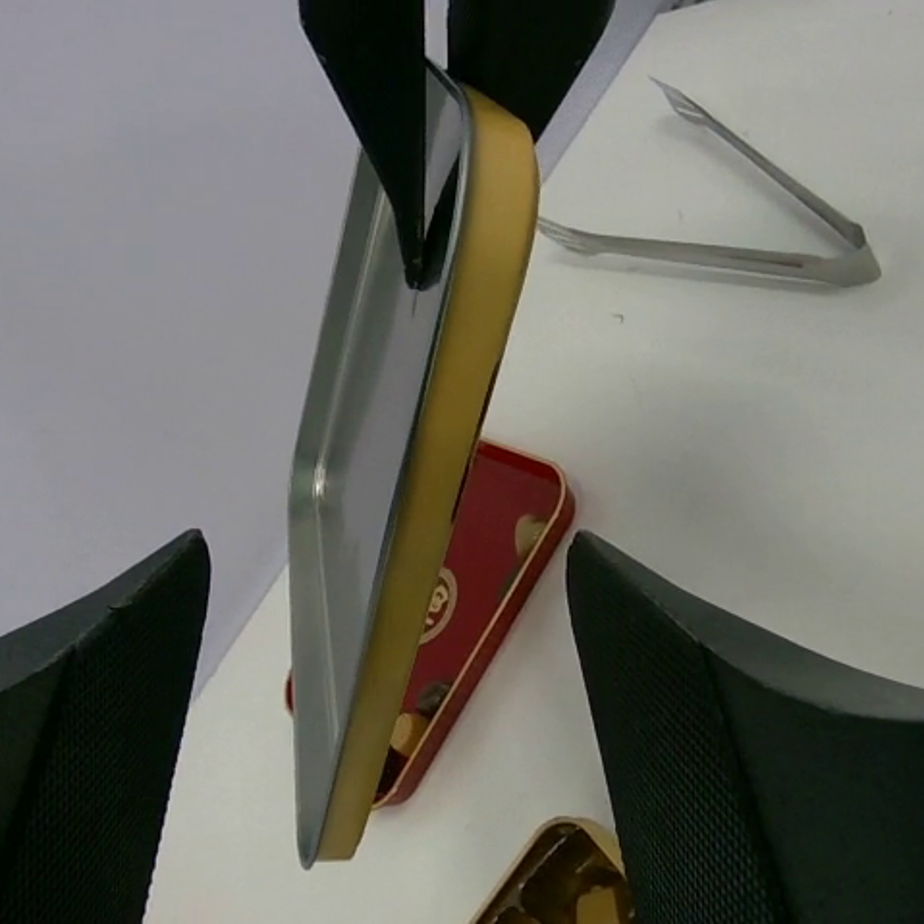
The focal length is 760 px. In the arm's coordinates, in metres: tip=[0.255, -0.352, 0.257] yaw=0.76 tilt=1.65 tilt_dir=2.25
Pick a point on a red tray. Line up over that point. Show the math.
Red tray: at (516, 508)
Going straight down, the gripper lands at: (873, 853)
Offset right in the picture ≈ -0.119 m
Offset up in the picture ≈ 0.242 m
Picture right, in the arm's axes = (cos(yaw), sin(yaw)) = (cos(0.76), sin(0.76)) = (0.725, 0.689)
Picture up, in the arm's axes = (-sin(yaw), cos(yaw)) = (-0.689, 0.725)
Move = offset right * picture right + offset up * picture up = -0.119 * (0.725, 0.689) + 0.242 * (-0.689, 0.725) = (-0.253, 0.093) m
Target = tip + move = (0.255, -0.352) + (-0.253, 0.093) = (0.002, -0.259) m
Length of the move = sqrt((-0.253)^2 + 0.093^2) = 0.270 m
Already lined up (within 0.02 m)? 0.270 >= 0.02, so no
